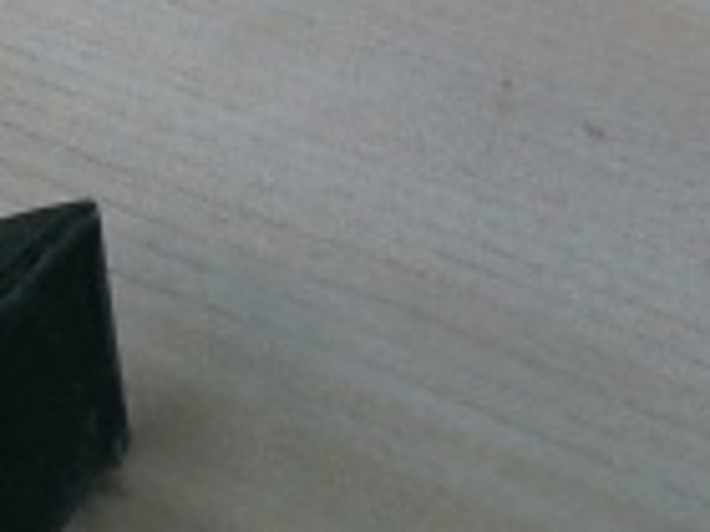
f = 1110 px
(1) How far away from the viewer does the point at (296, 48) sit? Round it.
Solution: 0.12 meters
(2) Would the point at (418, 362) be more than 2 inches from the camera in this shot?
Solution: Yes
